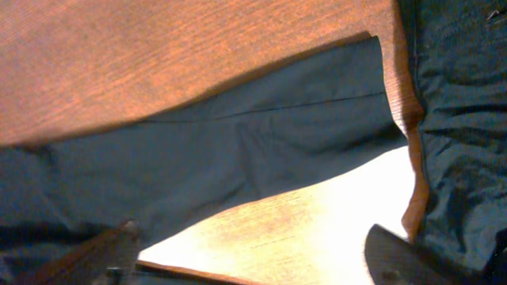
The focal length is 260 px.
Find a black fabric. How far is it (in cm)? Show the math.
Location: (226, 151)
Edges: (175, 110), (207, 216)
Apparent span = √((207 − 175)² + (216 − 110)²) = 111 px
Real span ≈ 13.7 cm
Distance = focal length × real span ÷ apparent span = 260 × 13.7 ÷ 111 = 32.1 cm
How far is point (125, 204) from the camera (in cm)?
33.4
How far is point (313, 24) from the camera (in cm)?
26.4
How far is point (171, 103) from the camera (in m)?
0.299
